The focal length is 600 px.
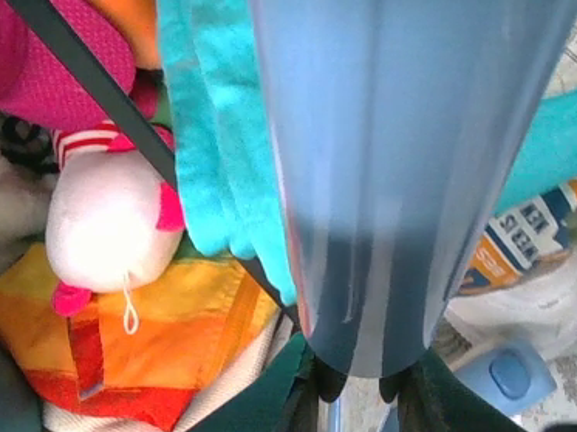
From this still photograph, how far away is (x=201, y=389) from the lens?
0.423 metres

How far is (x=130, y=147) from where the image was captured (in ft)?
1.604

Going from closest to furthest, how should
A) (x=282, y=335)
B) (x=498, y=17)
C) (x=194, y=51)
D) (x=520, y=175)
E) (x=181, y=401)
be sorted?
(x=498, y=17), (x=520, y=175), (x=194, y=51), (x=181, y=401), (x=282, y=335)

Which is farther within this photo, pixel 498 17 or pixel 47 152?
pixel 47 152

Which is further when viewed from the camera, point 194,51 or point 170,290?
point 170,290

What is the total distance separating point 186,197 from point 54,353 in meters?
0.282

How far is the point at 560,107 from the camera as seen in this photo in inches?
7.15

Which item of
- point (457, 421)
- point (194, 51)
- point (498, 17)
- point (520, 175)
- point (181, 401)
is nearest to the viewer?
point (498, 17)

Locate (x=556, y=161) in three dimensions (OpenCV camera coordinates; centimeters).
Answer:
(8.5, -1.8, 18.6)

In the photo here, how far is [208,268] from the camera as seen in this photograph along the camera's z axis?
0.473 metres

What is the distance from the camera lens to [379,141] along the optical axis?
0.058m

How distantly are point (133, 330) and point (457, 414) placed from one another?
40.3 cm

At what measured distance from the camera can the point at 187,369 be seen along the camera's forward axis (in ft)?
1.390

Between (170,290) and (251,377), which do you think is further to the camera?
(170,290)

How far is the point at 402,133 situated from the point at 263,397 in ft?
0.192

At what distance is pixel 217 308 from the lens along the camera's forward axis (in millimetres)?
446

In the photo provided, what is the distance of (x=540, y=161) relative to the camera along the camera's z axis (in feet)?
0.611

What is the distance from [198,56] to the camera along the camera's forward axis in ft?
0.831

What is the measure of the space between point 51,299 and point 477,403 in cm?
46.7

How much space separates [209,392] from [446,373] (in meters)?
0.344

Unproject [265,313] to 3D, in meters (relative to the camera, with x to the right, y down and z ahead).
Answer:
(-0.017, 0.072, 0.445)

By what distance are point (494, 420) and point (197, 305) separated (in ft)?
1.266

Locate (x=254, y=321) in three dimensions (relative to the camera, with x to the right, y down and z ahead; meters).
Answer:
(-0.024, 0.077, 0.441)
